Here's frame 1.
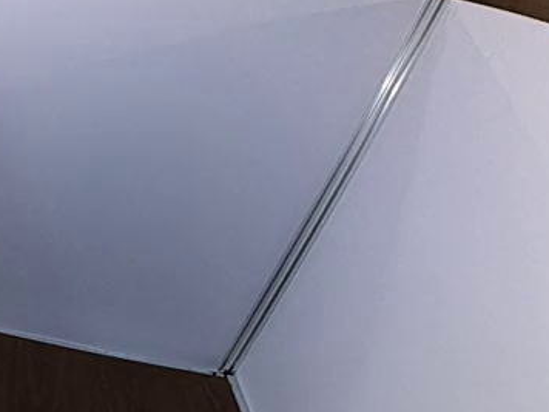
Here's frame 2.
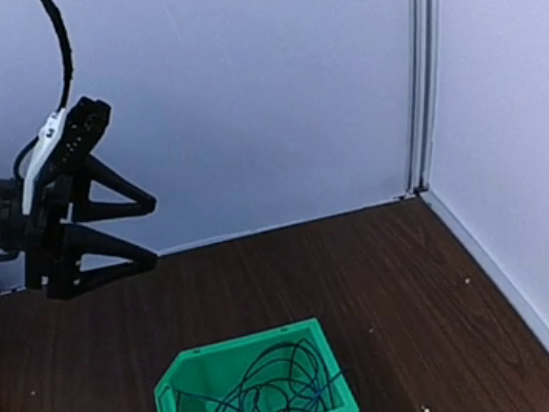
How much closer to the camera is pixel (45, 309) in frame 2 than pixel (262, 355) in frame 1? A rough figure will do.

17 inches

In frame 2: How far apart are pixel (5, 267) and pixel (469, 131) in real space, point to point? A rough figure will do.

29 inches

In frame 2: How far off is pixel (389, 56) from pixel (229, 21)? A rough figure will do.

10 inches

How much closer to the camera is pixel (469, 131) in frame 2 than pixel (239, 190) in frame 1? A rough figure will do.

12 inches

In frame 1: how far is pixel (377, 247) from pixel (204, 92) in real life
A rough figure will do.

16 inches

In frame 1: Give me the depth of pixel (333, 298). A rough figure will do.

38 inches

